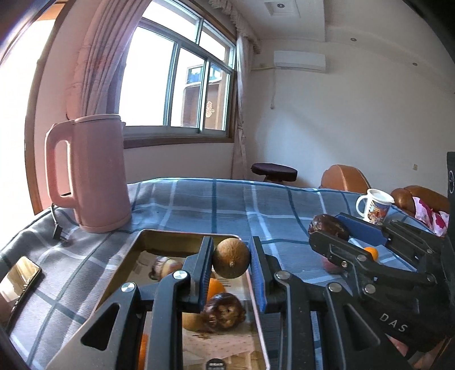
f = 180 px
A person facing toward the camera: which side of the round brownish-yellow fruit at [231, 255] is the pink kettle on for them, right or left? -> right
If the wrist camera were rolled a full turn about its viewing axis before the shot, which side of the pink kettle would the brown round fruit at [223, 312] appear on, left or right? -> right
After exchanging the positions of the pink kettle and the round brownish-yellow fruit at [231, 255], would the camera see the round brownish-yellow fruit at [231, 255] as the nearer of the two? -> no
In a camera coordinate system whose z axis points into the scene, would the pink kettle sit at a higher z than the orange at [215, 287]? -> yes
